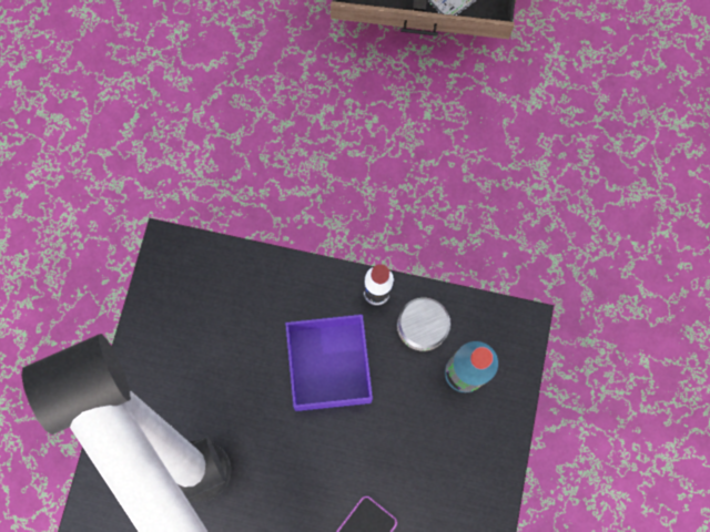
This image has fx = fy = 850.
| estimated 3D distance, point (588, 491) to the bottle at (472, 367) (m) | 1.2 |
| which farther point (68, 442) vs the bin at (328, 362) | point (68, 442) |
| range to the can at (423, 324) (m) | 1.4 |
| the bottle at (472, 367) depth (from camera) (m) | 1.3 |
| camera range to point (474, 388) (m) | 1.3 |
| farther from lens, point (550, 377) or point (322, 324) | point (550, 377) |
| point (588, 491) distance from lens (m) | 2.2 |
